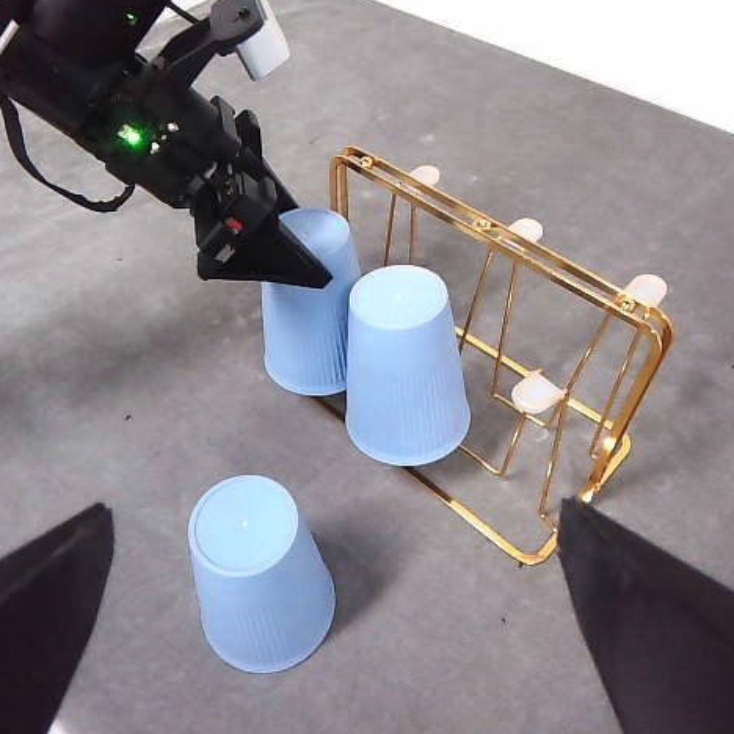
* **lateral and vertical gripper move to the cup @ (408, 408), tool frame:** 4.3 cm to the right, 10.9 cm down.
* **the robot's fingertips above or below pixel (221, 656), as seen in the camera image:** Above.
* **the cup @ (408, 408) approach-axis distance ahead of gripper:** 27.4 cm.
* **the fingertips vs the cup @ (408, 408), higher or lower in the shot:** Lower.
